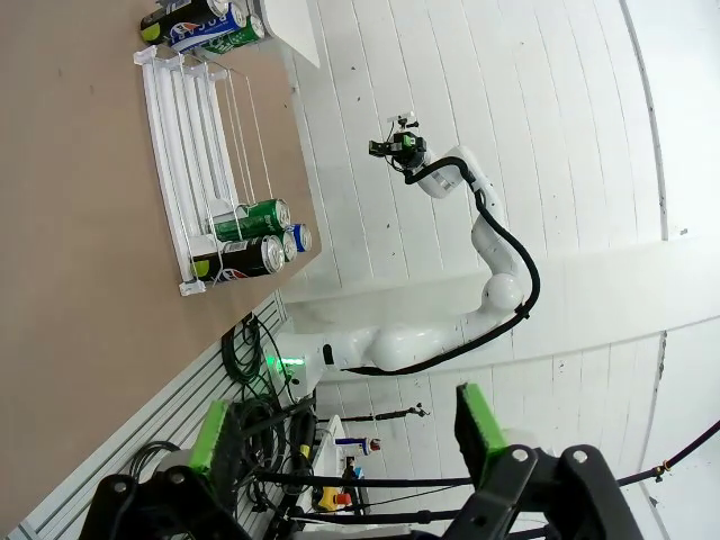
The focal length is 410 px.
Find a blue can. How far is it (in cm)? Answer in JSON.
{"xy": [300, 233], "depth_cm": 69.7}
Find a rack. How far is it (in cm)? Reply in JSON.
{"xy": [191, 92], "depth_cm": 62.0}
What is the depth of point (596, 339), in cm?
219.1
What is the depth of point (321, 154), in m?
2.089
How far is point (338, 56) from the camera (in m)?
1.884
